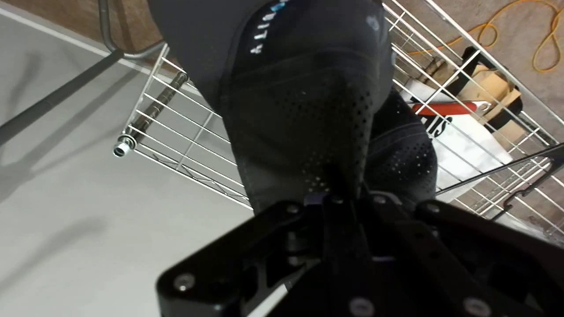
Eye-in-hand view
Looking at this photo, what's the depth of the dark lettered cap seen at (299, 101) in centimetres? Answer in JSON.
=> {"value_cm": 16.3}
How far is pixel (97, 89) from the dark lettered cap seen at (299, 101) in centimetres? Answer in JSON.
=> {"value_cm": 115.7}
Nearer to camera: pixel (106, 153), or pixel (354, 169)? Answer in JSON.
=> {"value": "pixel (354, 169)"}
What depth would a depth sensor at the camera report for pixel (97, 288) in centimetres? Answer in JSON.
=> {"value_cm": 61.5}
Depth-wise, pixel (97, 89) or pixel (405, 220): which comes first? Answer in JSON.
=> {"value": "pixel (405, 220)"}
Distance of pixel (45, 29) from the lens in centimetres? Answer in JSON.
=> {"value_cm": 124.1}
What's the z-distance of pixel (44, 65) from the camera in centimetres? Answer in JSON.
=> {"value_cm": 107.0}
